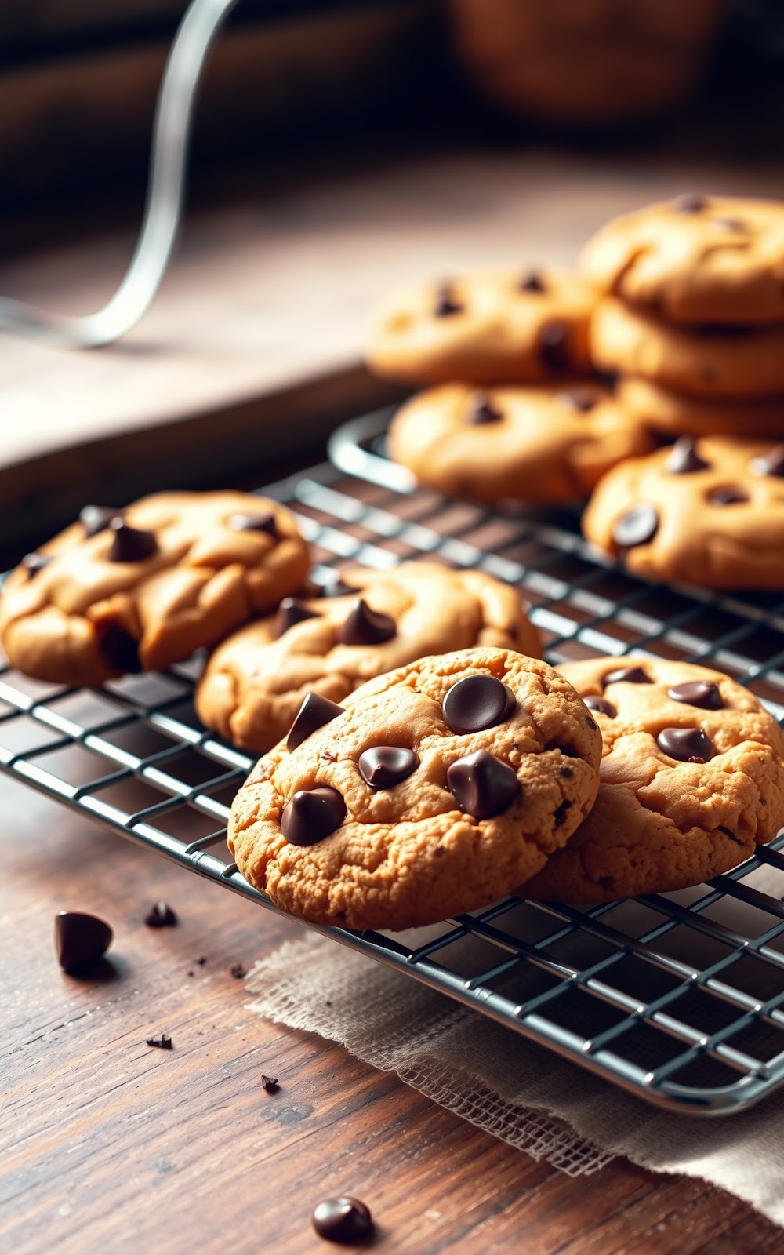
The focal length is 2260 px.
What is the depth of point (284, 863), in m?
0.434
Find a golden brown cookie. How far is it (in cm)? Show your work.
Position in the image: (419, 794)
Opposite edges: (238, 866), (593, 718)
Apparent size = √((593 - 238)² + (866 - 718)²) = 385 px
Real size ≈ 7.4 cm
Distance from the camera = focal length × real size / apparent size = 2260 × 7.4 / 385 = 43.4 cm
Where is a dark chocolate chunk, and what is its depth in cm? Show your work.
Position in the image: (482, 784)
Opposite edges: (447, 769), (513, 800)
Apparent size = √((513 - 447)² + (800 - 769)²) = 73 px
Real size ≈ 1.4 cm
Distance from the camera = focal length × real size / apparent size = 2260 × 1.4 / 73 = 43.3 cm
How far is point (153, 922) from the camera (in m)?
0.478
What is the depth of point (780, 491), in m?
0.569
